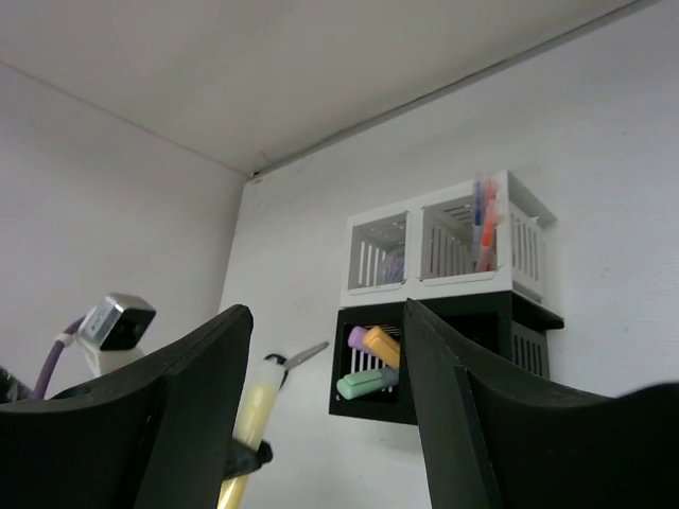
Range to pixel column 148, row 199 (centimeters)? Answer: Somewhere near 85 cm.
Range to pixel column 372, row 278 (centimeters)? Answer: Somewhere near 48 cm.
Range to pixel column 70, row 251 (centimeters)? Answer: Somewhere near 74 cm.
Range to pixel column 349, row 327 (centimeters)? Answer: Somewhere near 44 cm.
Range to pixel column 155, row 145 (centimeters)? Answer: Somewhere near 88 cm.
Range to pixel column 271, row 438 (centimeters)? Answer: Somewhere near 65 cm.
